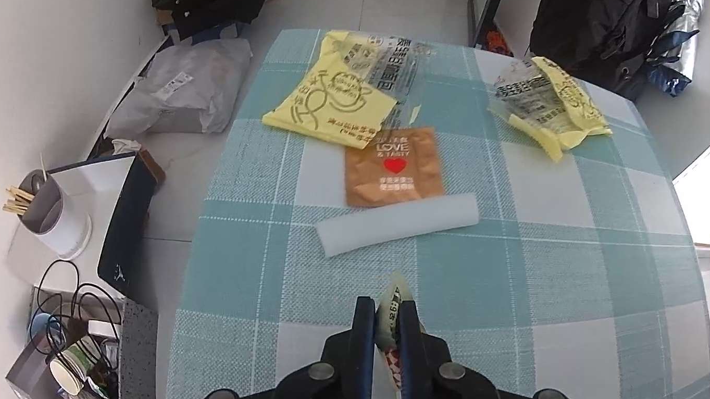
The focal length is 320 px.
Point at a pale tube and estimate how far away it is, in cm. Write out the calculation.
Pixel: (416, 217)
Endpoints: (320, 239), (476, 204)
Apparent size = √((476 − 320)² + (239 − 204)²) = 160 px
True size ≈ 9.5 cm
Depth = focal length × true size ÷ apparent size = 320 × 9.5 ÷ 160 = 19.0 cm
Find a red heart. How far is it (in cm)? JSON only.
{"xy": [394, 165], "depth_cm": 20.7}
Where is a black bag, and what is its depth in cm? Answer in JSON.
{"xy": [599, 20], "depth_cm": 33.4}
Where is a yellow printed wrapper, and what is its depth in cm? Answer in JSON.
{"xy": [333, 104], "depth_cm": 21.1}
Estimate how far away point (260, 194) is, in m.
0.191
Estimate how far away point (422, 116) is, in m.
0.237
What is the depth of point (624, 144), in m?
0.265
